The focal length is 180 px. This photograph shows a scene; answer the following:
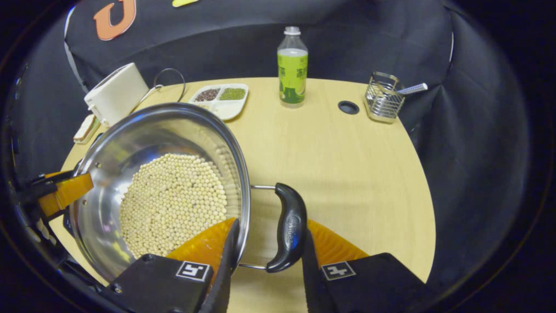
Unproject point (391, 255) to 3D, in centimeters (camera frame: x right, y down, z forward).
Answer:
(6.3, 6.1, 6.6)

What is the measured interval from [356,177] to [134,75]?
74.6cm

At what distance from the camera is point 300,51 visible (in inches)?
11.37

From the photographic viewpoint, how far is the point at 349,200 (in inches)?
10.50

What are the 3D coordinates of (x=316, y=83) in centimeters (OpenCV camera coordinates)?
(12.3, -25.2, 48.9)

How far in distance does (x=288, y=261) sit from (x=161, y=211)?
17.6 cm

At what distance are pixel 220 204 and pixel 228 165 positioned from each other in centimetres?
5.7

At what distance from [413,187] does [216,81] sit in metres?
0.641

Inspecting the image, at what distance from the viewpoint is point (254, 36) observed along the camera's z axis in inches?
18.33

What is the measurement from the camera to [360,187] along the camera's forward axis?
0.916 feet

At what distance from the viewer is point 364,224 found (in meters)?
0.238

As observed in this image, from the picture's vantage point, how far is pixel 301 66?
1.028 ft

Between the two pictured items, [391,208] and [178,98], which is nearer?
[391,208]

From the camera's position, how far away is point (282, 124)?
378mm

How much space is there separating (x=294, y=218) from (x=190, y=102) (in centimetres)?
44.4

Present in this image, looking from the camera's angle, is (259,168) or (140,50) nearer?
(259,168)

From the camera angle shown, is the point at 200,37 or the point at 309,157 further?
the point at 200,37

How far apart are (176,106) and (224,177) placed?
0.119 metres

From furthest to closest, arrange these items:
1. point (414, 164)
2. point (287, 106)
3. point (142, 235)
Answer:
point (287, 106) → point (414, 164) → point (142, 235)

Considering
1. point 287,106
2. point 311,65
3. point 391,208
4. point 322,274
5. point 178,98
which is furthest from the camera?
point 311,65

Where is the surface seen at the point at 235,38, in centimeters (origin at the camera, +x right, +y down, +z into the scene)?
(-13.8, -46.2, 47.0)

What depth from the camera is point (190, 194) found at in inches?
7.76

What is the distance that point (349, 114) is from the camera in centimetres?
39.6
